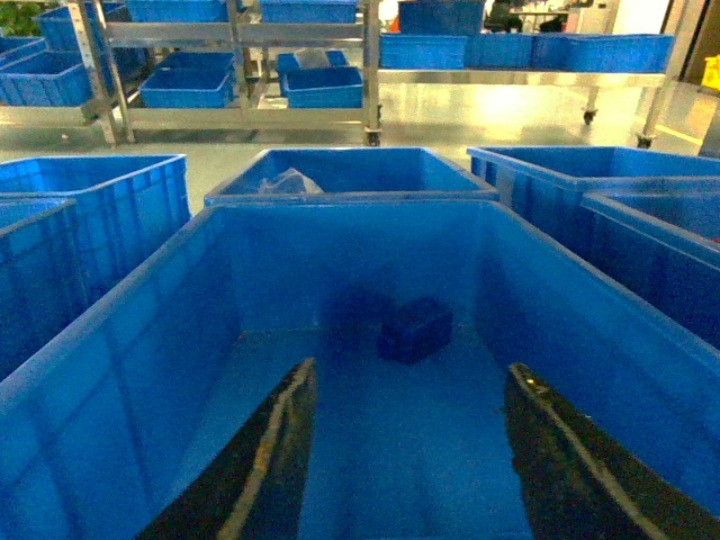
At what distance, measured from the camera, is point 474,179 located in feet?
2.024

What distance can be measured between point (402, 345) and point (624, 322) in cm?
24.3

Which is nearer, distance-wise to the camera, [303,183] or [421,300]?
[421,300]

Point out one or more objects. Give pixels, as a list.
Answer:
- clear plastic bag (287, 181)

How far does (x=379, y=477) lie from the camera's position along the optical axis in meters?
0.354

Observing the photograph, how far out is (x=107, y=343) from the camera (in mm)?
248

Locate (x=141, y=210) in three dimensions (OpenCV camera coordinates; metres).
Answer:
(-0.365, -0.108, 0.720)

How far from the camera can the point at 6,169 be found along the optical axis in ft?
2.720

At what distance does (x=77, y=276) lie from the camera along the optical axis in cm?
52.6

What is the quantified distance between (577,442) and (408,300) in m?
0.470

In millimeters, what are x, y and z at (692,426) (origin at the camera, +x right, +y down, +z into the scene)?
(151, 70, 210)

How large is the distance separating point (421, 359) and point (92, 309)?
321mm

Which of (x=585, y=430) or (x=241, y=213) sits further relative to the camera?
(x=241, y=213)

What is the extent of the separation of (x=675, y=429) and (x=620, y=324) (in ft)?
0.212

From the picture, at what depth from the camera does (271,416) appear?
0.256 feet

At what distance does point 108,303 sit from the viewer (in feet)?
0.866

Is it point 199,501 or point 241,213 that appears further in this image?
point 241,213

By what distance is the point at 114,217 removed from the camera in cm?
63.4
